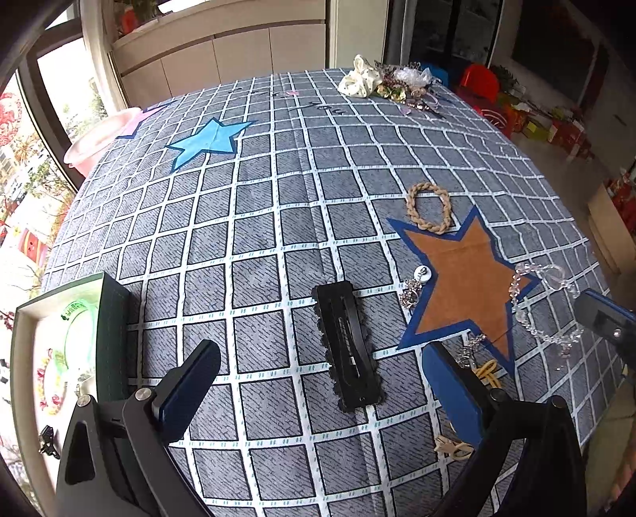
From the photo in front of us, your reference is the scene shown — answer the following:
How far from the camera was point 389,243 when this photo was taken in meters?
0.181

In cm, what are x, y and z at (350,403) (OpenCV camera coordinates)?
(1.7, 7.5, 12.6)

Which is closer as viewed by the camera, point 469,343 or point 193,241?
point 469,343

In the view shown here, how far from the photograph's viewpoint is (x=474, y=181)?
8.86 inches

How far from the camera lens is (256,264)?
0.559 ft

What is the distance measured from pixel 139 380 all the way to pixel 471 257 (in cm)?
27.3

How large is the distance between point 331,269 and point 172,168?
229mm

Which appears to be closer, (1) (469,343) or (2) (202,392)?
(2) (202,392)

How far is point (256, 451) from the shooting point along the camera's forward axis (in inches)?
4.41

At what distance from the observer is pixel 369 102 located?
0.310 metres

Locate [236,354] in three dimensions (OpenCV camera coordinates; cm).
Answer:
(-5.3, 5.2, 14.1)

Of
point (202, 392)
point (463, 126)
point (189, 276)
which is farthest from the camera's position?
point (463, 126)

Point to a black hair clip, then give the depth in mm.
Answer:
(350, 346), 143 mm

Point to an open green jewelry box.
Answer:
[107,338]

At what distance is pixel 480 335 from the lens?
5.67 inches

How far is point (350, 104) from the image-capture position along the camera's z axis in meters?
0.303

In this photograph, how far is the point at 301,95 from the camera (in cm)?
32.3

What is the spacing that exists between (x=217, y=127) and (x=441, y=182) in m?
0.294

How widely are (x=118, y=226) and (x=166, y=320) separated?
142 millimetres
